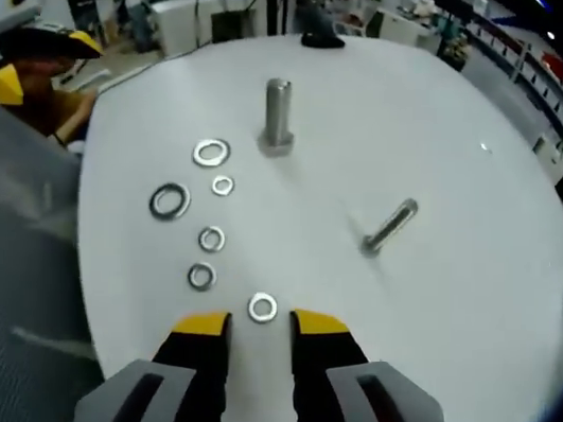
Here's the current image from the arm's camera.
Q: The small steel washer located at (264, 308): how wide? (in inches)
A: 0.7in.
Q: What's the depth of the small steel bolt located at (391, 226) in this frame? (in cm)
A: 11.5cm.
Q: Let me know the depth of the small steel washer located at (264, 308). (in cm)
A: 13.2cm.
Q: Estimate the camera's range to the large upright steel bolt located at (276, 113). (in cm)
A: 16.2cm.
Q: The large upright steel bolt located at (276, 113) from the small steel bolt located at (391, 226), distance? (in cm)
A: 11.6cm.
